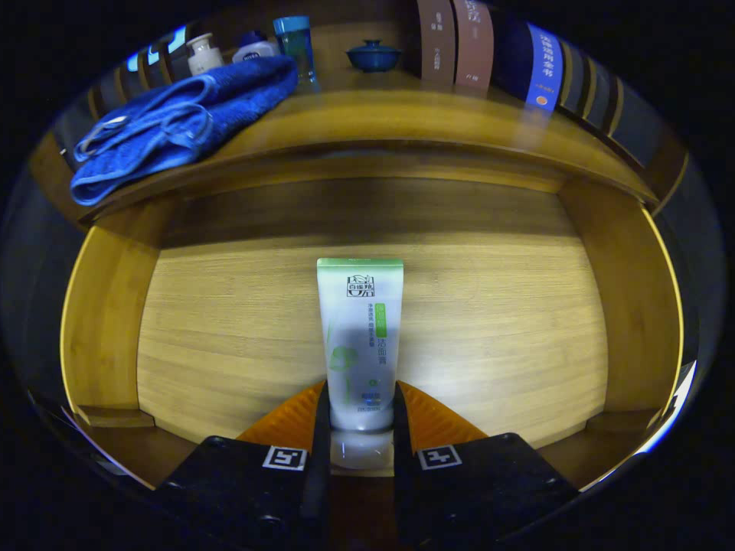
**Tell me: pixel <305, 137> or pixel <159, 326>, which is nearer the camera?**
pixel <305, 137>

**I need to know which is nearer the camera, pixel <430, 275> or pixel <276, 127>.**
pixel <276, 127>

**Estimate the distance that separates pixel <276, 127> and pixel <265, 402>. Give it in mm. Just the number.**
217

**What is the distance between the camera and pixel <265, 402>, in mm? Just the number.**
159

**How far away from the viewer does pixel <279, 316> sit, in mm? Just the number.**
187

**From where this photo was taken, how far away is pixel <554, 350>, in mm? Just the number.**
163

